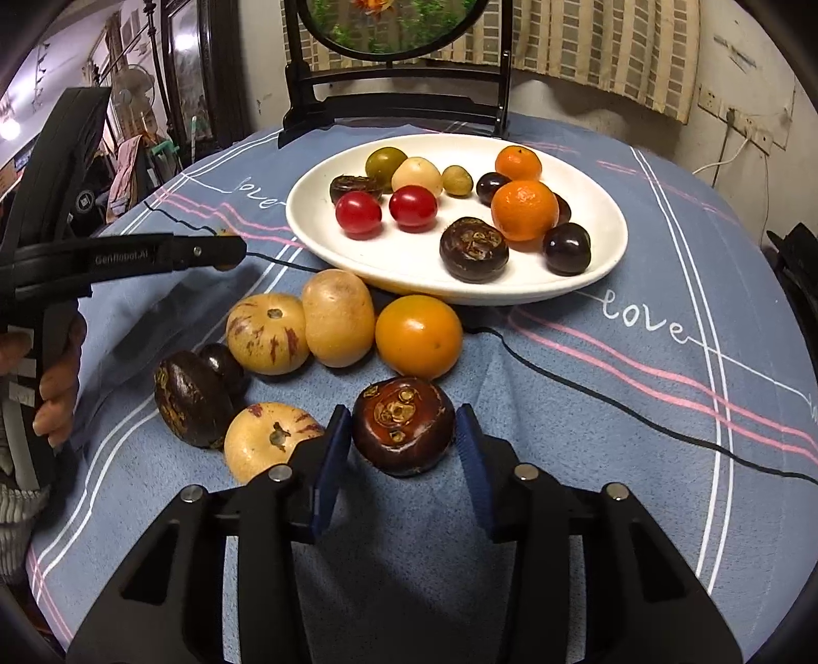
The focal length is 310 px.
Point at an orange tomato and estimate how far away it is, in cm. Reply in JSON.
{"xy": [419, 335], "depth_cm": 12.6}
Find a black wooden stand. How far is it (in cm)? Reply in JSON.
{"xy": [394, 108], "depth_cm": 38.9}
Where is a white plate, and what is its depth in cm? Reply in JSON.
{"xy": [327, 251], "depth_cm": 15.4}
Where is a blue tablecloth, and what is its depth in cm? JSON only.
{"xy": [588, 409], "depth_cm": 12.7}
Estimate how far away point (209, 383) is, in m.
0.112
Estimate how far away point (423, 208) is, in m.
0.196
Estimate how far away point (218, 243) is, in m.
0.154
